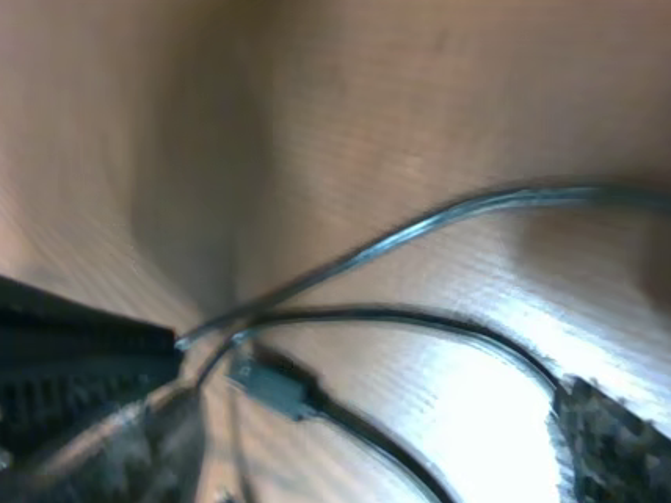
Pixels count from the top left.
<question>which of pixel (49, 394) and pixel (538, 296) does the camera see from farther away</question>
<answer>pixel (49, 394)</answer>
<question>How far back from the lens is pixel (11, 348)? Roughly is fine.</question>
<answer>approximately 7 in</answer>
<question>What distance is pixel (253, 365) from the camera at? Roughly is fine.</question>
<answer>approximately 8 in</answer>
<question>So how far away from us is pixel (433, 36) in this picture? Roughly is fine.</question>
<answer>approximately 6 in</answer>
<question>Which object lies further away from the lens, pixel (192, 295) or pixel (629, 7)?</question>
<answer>pixel (192, 295)</answer>
